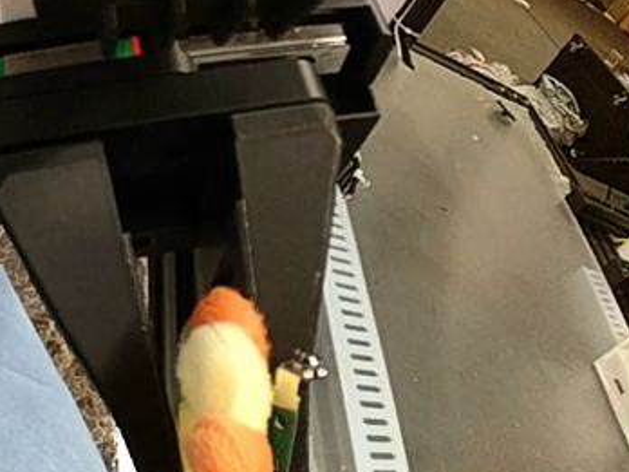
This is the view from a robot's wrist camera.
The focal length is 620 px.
(1) depth from camera for the spot at pixel <508, 11>
(Unit: mm) Roughly is fine.
Solution: 4269 mm
(2) how far behind the spot at pixel <257, 337>, depth-wise, is the spot at pixel <441, 255> in mm? Roughly is fine.
Solution: 418 mm
(3) Please determine how far apart the spot at pixel <508, 11> and the spot at pixel <158, 127> are. (Unit: mm) Roughly is fine.
Solution: 4713 mm
(4) need distance the spot at pixel <257, 337> to the spot at pixel <346, 288>
(Unit: mm) Roughly is fine.
Solution: 329 mm
(5) What's the as-the-crow-flies distance from the spot at pixel <570, 113> to the spot at pixel <441, 255> in mm? Roughly is fine.
Solution: 3326 mm
